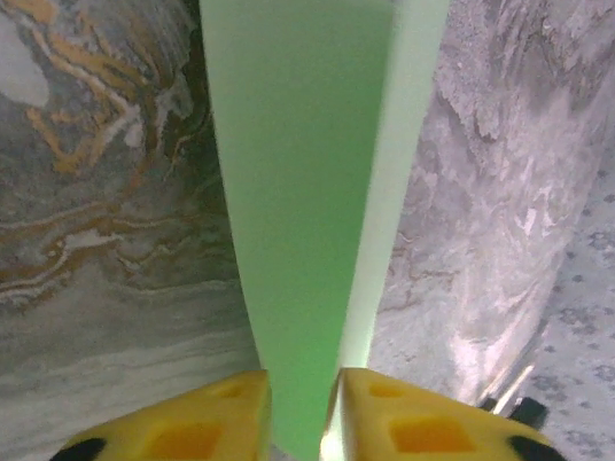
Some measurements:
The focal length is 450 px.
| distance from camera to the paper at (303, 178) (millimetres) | 101 |
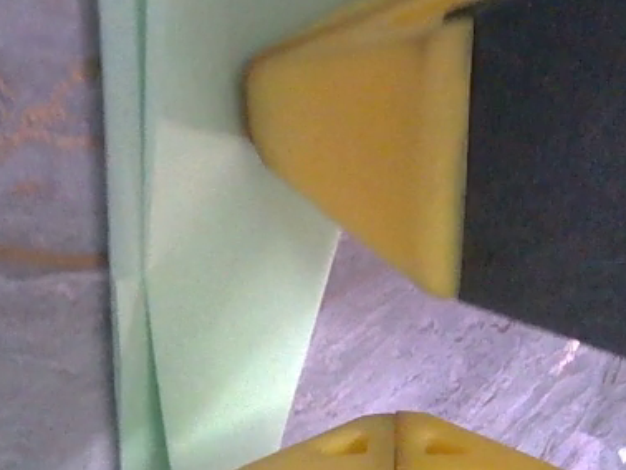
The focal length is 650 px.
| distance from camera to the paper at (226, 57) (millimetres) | 96 |
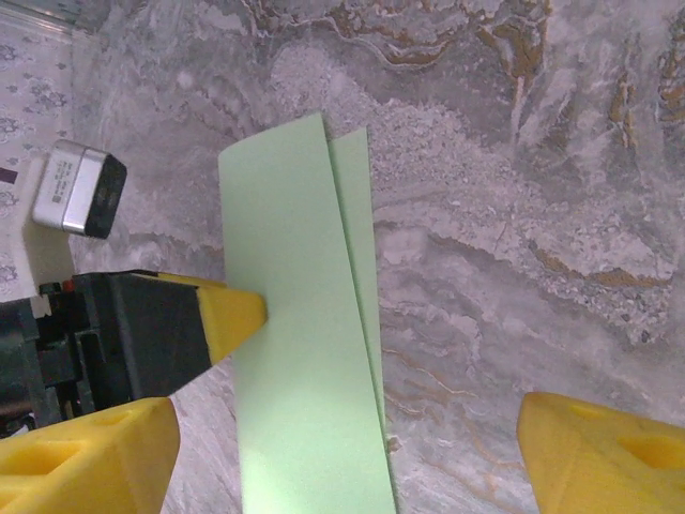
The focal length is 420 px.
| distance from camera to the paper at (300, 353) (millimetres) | 234 |
